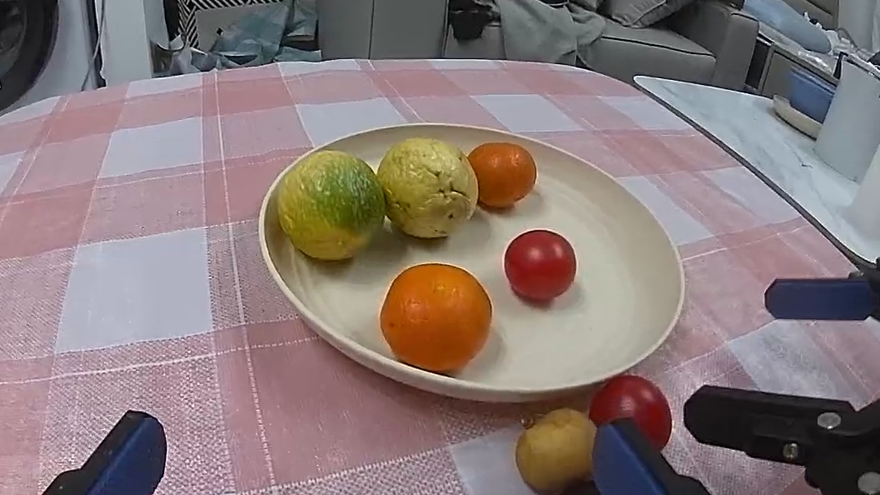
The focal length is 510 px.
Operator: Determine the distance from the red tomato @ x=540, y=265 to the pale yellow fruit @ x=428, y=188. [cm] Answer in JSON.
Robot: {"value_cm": 5.8}
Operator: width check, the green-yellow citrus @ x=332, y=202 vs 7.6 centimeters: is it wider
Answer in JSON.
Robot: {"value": false}
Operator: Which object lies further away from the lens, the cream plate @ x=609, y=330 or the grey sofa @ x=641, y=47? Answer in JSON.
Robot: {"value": "grey sofa"}
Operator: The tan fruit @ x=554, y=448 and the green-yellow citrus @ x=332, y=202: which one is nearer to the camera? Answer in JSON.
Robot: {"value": "tan fruit"}
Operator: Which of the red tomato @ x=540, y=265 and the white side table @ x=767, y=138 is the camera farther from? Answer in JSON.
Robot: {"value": "white side table"}
